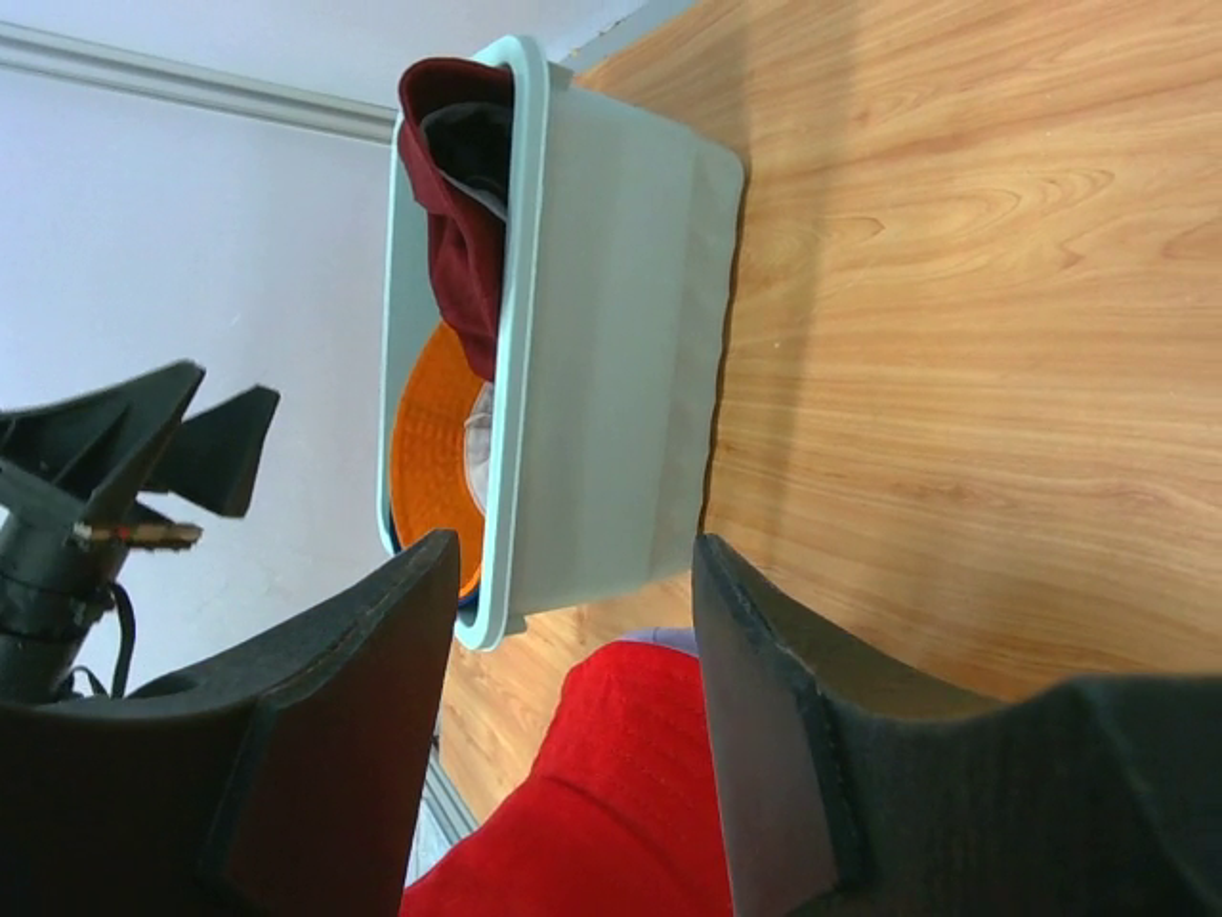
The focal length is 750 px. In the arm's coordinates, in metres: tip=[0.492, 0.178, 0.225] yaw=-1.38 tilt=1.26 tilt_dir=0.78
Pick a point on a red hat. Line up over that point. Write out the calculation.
Red hat: pixel (464, 230)
Where the gripper would land: (1100, 527)
Offset right in the image: about -0.172 m
Offset up in the image: about 0.125 m
Image right, in the arm's axes = (cos(yaw), sin(yaw)) = (cos(-1.38), sin(-1.38)) = (0.190, -0.982)
Image up, in the arm's axes = (-sin(yaw), cos(yaw)) = (0.982, 0.190)
Move = offset right * image right + offset up * image up = -0.172 * (0.190, -0.982) + 0.125 * (0.982, 0.190) = (0.090, 0.193) m
Goal = tip + move = (0.492, 0.178) + (0.090, 0.193) = (0.582, 0.371) m
Distance to move = sqrt(0.090^2 + 0.193^2) = 0.213 m
Lined up before the move (within 0.02 m)? 0.213 >= 0.02, so no
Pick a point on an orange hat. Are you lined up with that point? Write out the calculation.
Orange hat: pixel (430, 495)
Where the gripper would land: (1100, 527)
Offset right in the image: about -0.342 m
Offset up in the image: about 0.008 m
Image right, in the arm's axes = (cos(yaw), sin(yaw)) = (cos(-1.38), sin(-1.38)) = (0.190, -0.982)
Image up, in the arm's axes = (-sin(yaw), cos(yaw)) = (0.982, 0.190)
Move = offset right * image right + offset up * image up = -0.342 * (0.190, -0.982) + 0.008 * (0.982, 0.190) = (-0.057, 0.337) m
Goal = tip + move = (0.492, 0.178) + (-0.057, 0.337) = (0.435, 0.515) m
Distance to move = sqrt((-0.057)^2 + 0.337^2) = 0.342 m
Lined up (within 0.02 m)? 0.342 >= 0.02, so no
